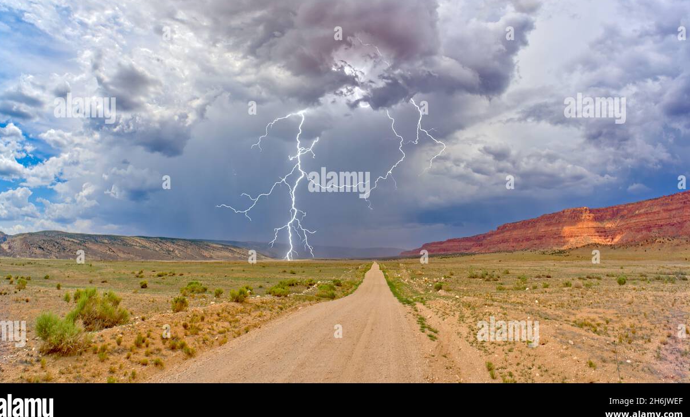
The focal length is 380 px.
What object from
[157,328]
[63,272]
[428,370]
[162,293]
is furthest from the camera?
[63,272]

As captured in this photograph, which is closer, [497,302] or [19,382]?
[19,382]

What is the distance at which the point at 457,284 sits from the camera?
4400 cm

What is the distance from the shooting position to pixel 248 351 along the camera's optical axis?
12.8m

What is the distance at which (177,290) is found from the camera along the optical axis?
39.3m

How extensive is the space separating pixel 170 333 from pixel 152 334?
2.24ft

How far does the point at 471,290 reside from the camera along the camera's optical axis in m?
37.1

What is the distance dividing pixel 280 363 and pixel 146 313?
55.2 ft

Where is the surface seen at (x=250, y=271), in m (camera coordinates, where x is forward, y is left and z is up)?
(79.26, 19.84, -13.25)

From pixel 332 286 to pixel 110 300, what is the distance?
76.6ft

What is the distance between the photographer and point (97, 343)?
42.0 feet

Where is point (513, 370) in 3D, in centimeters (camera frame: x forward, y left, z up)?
(1082, -476, -459)

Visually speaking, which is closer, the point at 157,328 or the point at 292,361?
the point at 292,361

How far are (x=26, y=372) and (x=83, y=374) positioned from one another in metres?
1.51

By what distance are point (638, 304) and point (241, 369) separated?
71.6 ft

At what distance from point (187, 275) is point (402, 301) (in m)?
45.1

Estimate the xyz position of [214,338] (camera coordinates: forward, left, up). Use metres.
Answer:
(15.12, 5.24, -5.22)

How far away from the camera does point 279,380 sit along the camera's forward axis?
9295 millimetres

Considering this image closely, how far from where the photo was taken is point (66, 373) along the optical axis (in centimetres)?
1024

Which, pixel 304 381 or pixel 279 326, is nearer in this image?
pixel 304 381

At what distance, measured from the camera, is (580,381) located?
31.3 ft
